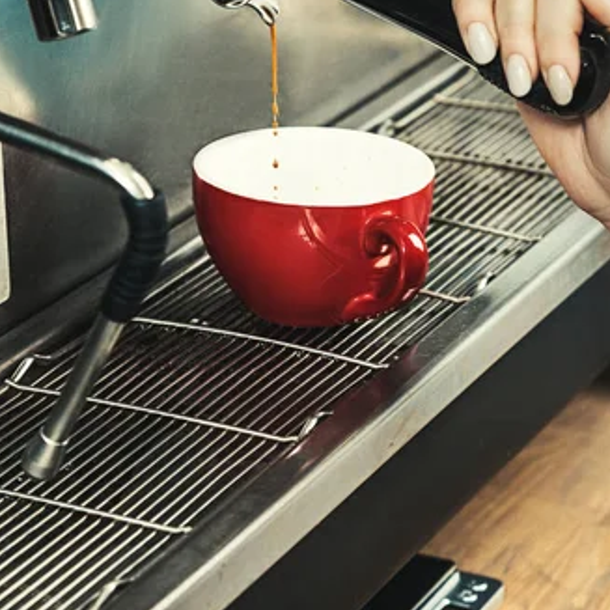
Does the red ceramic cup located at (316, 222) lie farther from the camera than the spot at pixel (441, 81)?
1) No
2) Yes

1

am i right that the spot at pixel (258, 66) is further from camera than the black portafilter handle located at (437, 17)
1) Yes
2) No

1

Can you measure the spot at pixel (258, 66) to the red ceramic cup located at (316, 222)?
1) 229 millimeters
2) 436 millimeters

1

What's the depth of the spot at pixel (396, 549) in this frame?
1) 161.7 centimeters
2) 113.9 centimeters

2

